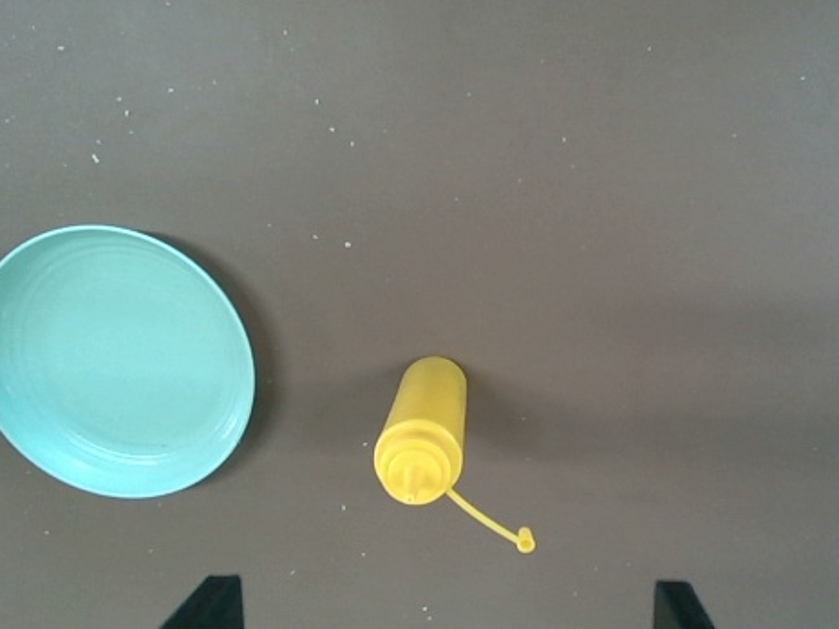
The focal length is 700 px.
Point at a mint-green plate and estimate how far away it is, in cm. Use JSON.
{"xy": [113, 369], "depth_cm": 50.6}
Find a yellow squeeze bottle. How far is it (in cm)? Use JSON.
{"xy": [418, 456], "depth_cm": 36.7}
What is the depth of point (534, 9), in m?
0.446
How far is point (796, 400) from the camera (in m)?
0.510
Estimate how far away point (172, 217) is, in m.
0.482
